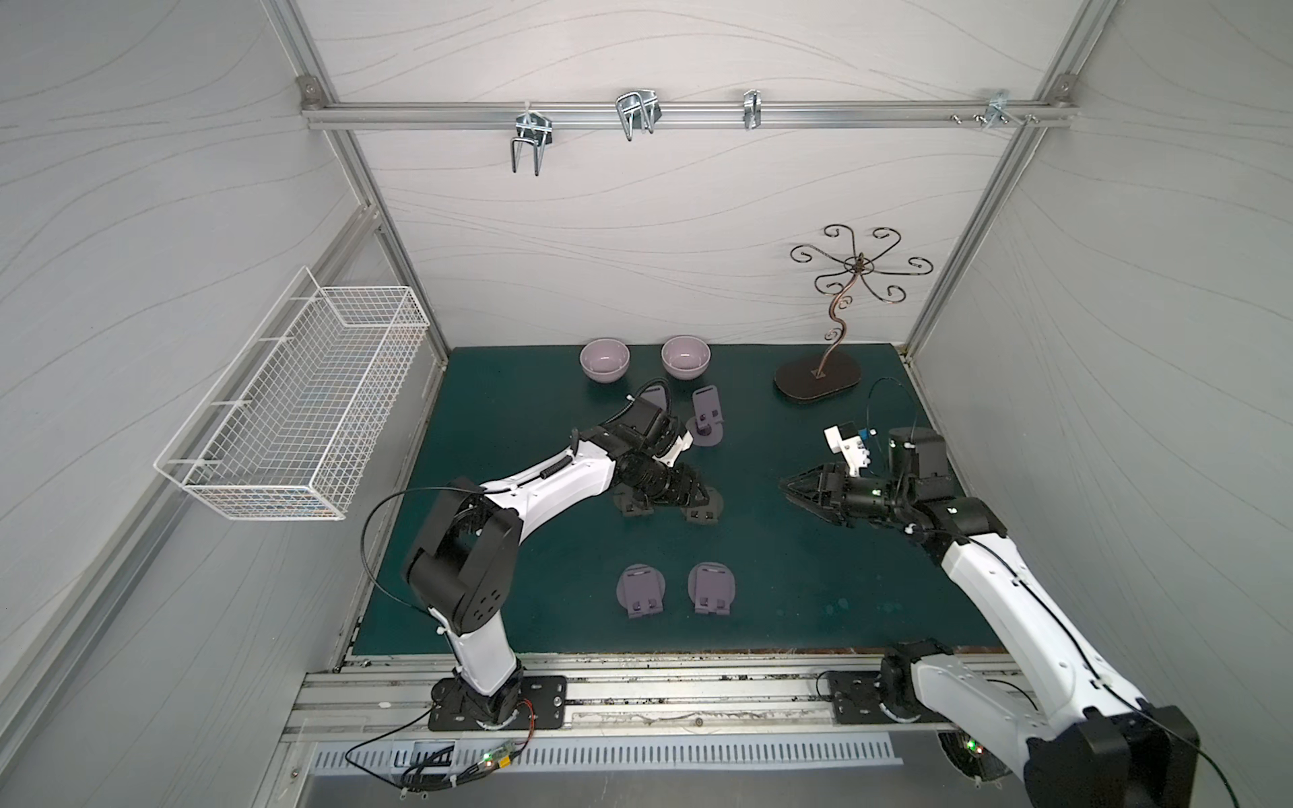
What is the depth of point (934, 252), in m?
1.07
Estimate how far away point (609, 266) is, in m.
1.10
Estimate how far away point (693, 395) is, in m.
1.01
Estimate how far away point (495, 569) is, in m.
0.46
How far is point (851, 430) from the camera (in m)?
0.74
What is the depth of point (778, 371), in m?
1.18
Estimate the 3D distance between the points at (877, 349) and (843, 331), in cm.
24.1
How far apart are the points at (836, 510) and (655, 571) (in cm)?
35.2
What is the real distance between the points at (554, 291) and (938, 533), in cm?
91.7
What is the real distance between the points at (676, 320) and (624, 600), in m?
0.65
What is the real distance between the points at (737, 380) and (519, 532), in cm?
80.9
